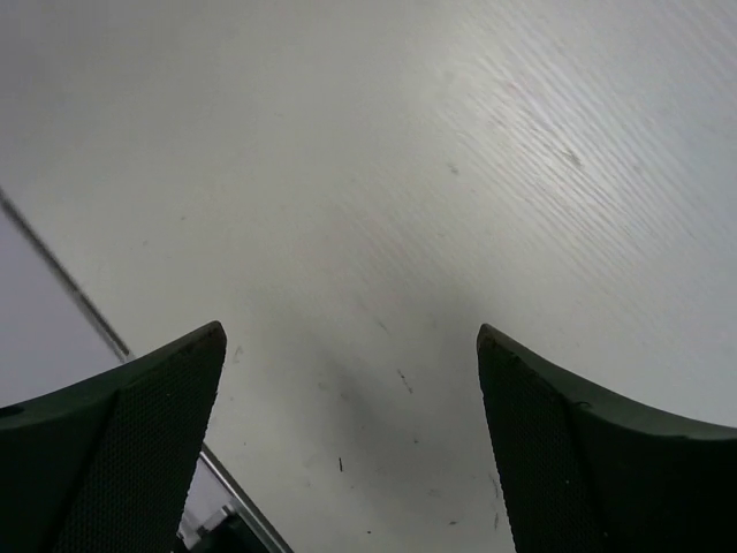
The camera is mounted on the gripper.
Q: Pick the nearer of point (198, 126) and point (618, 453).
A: Point (618, 453)
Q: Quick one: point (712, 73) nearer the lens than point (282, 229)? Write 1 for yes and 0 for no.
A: 1
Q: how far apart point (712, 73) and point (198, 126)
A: ~281 millimeters
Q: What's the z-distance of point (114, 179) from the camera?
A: ~307 millimeters
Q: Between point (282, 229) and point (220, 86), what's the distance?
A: ~97 millimeters
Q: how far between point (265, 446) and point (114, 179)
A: ~209 millimeters
